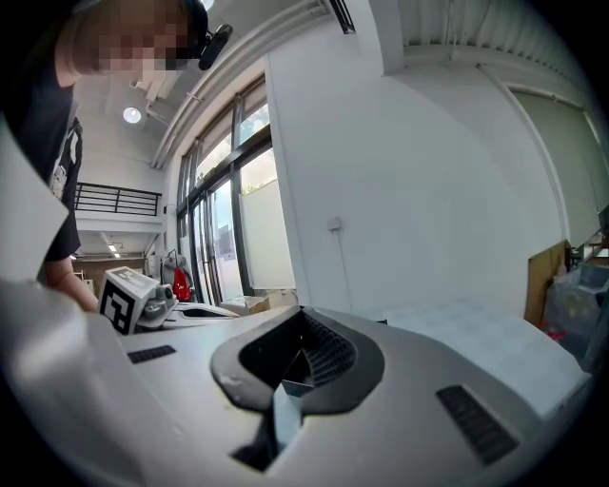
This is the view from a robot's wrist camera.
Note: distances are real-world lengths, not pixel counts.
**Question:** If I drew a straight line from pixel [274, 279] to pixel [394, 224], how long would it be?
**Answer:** about 130.2 cm

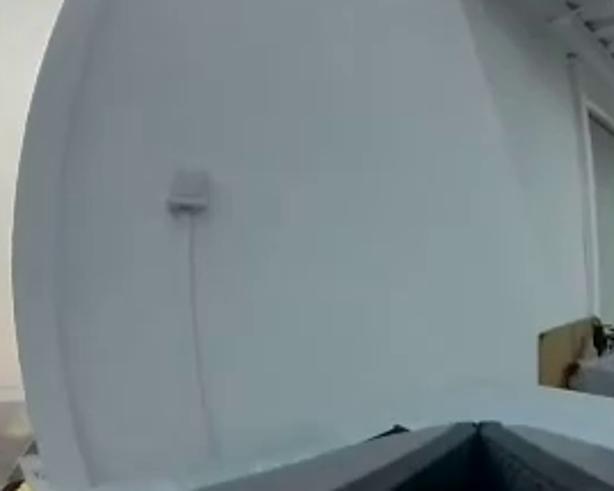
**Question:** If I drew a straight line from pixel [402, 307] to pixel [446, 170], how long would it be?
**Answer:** about 51.1 cm

